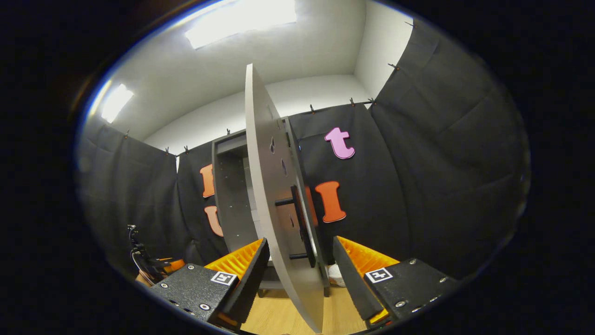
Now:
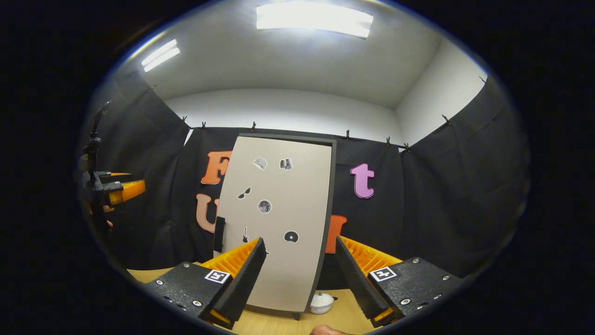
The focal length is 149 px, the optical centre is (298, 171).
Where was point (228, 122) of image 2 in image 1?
[206, 137]
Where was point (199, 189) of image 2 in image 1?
[204, 203]
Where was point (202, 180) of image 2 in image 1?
[204, 195]
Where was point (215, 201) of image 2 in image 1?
[217, 207]
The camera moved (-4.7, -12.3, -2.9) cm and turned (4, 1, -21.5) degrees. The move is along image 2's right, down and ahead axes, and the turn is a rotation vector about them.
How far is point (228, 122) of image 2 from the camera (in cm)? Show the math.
Same point in image 1: (206, 137)
Lens distortion: too large to triangulate
Depth by eye ≈ 172.3 cm
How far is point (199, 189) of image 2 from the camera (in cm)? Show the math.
Same point in image 1: (204, 203)
Lens distortion: too large to triangulate
Depth by eye ≈ 96.1 cm
